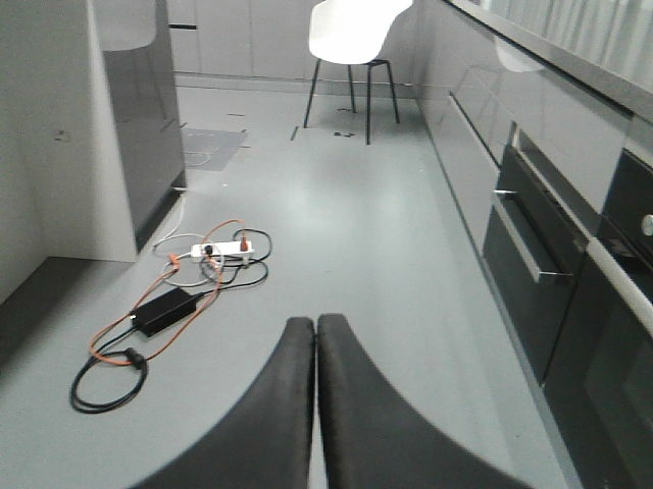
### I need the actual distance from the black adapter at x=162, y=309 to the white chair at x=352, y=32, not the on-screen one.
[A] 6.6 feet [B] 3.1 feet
[A]

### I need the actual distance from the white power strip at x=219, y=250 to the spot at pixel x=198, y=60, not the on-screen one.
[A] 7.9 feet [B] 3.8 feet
[A]

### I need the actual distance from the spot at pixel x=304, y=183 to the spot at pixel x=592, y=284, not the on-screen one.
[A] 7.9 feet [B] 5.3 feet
[B]

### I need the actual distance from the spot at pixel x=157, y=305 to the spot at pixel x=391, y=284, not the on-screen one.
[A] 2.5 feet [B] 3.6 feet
[A]

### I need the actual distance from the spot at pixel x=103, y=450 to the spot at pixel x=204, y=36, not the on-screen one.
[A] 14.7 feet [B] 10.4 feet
[B]

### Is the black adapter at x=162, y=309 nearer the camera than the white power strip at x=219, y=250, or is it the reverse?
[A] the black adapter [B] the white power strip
[A]

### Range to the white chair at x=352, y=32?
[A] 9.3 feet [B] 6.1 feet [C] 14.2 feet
[A]

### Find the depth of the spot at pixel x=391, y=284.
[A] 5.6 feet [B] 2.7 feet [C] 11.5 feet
[A]

